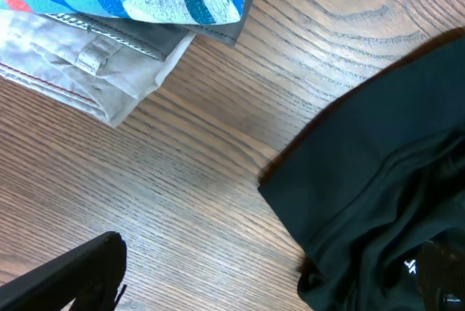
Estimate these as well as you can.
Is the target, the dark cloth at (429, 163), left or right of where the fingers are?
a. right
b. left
a
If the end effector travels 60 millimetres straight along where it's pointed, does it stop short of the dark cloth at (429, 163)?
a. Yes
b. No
a
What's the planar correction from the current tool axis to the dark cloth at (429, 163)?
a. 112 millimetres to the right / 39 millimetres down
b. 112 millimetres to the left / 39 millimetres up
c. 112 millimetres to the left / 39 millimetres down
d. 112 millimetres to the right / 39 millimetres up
a
